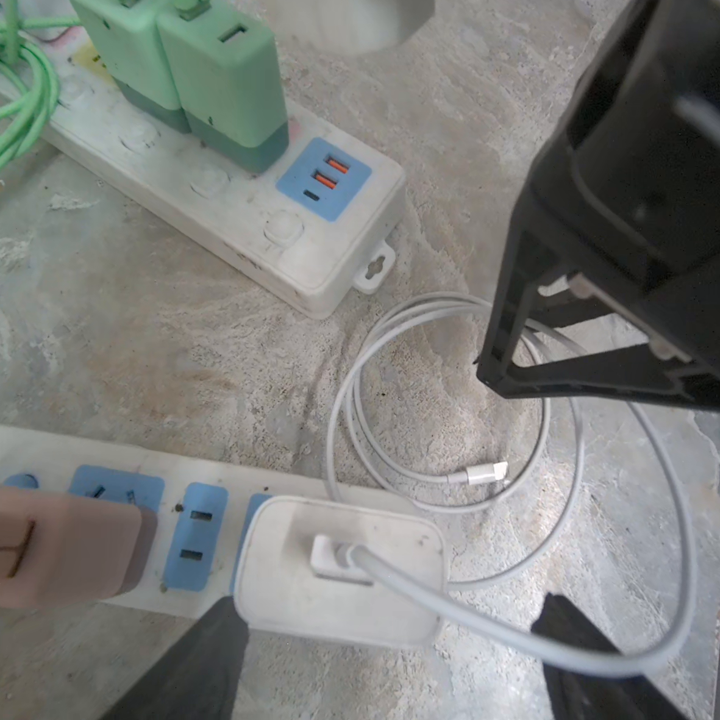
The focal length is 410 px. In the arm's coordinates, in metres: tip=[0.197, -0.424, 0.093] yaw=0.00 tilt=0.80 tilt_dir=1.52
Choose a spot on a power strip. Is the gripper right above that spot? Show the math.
Power strip: pixel (18, 444)
Where the gripper would land: (396, 607)
Gap right in the picture ≈ -0.157 m
Gap up in the picture ≈ 0.048 m
Picture right, in the arm's axes = (cos(yaw), sin(yaw)) = (cos(0.00), sin(0.00)) = (1.000, 0.000)
Picture up, in the arm's axes = (-sin(yaw), cos(yaw)) = (0.000, 1.000)
Move = gap right · picture right + gap up · picture up = -0.157 · (1.000, 0.000) + 0.048 · (0.000, 1.000) = (-0.157, 0.048) m
New position = tip + move = (0.197, -0.424) + (-0.157, 0.048) = (0.040, -0.376) m
Distance to move = √((-0.157)² + 0.048²) = 0.164 m
Lined up (within 0.02 m)? 0.164 ≥ 0.02, so no
